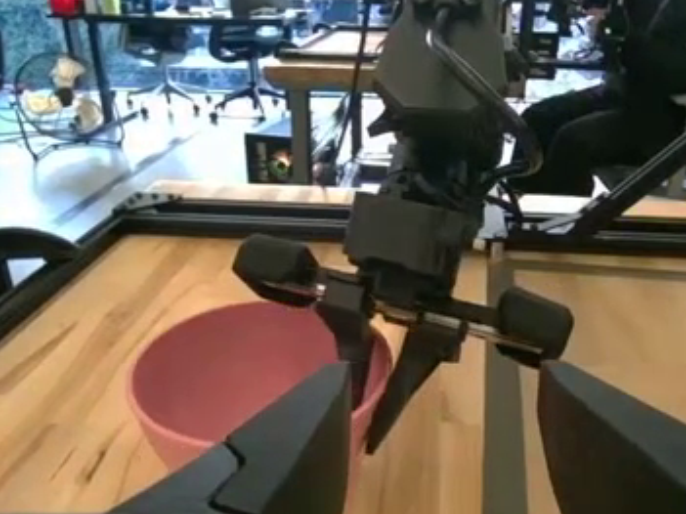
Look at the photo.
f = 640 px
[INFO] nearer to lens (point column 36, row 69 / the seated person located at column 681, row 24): The seated person located at column 681, row 24
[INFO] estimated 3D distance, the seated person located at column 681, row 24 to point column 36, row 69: 4.18 m
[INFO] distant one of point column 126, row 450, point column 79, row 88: Point column 79, row 88
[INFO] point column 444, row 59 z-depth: 0.32 m
